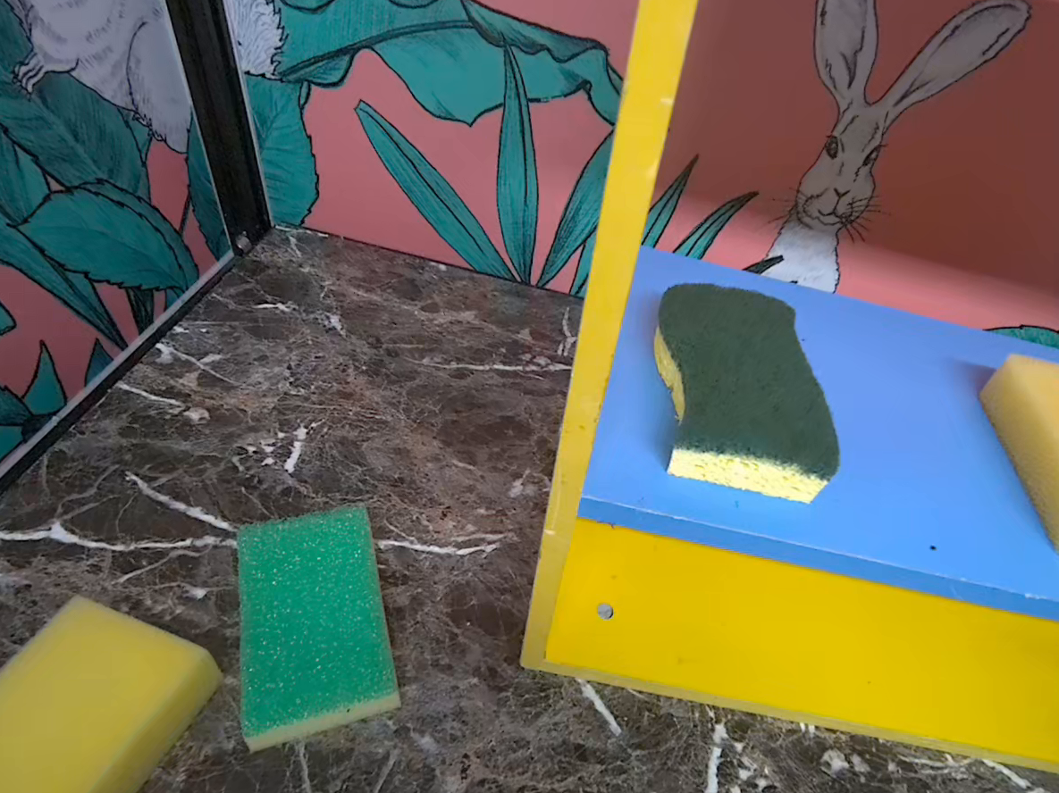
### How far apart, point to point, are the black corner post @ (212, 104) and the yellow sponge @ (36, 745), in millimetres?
497 mm

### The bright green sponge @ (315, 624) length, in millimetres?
114 mm

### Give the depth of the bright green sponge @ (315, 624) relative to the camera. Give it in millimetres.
312 mm

